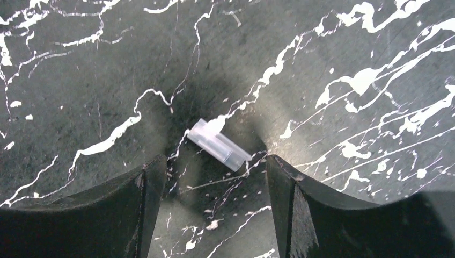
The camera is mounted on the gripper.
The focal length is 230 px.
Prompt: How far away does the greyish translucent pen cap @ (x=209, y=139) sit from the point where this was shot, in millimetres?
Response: 154 millimetres.

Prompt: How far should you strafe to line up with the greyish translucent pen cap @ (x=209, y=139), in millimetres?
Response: 4 millimetres left.

